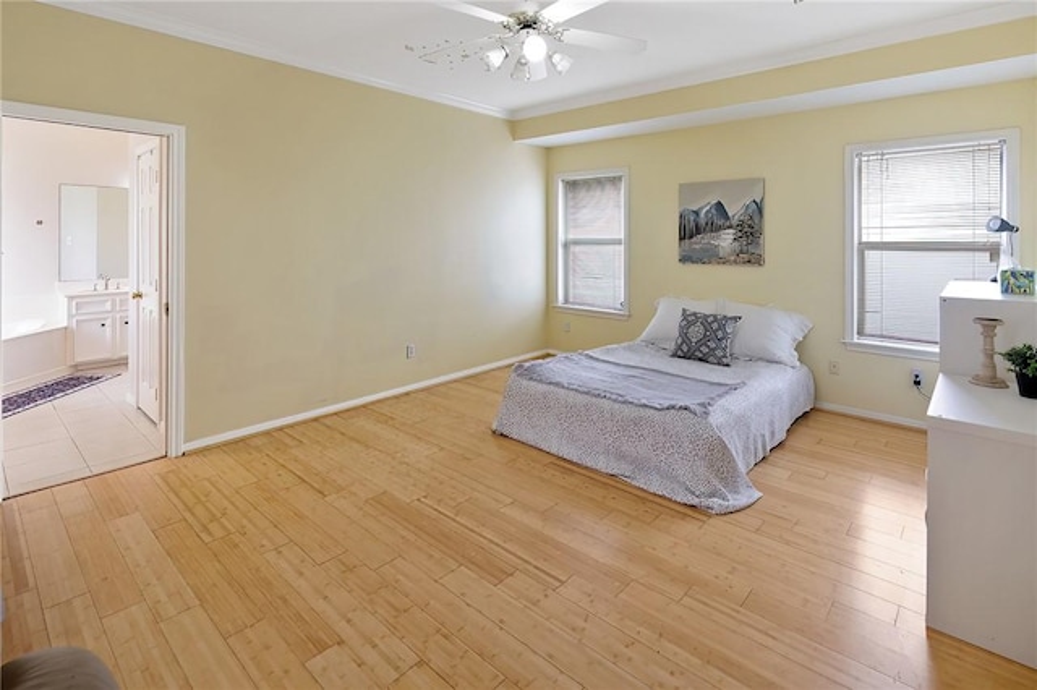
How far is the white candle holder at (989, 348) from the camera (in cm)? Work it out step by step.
Endpoints: (993, 318), (988, 387)
Real span ≈ 28.8 cm
Span in the image = √((993 − 988)² + (387 − 318)²) = 69 px
Focal length ≈ 530 px
Distance = focal length × real span / span in the image = 530 × 28.8 / 69 = 221.2 cm
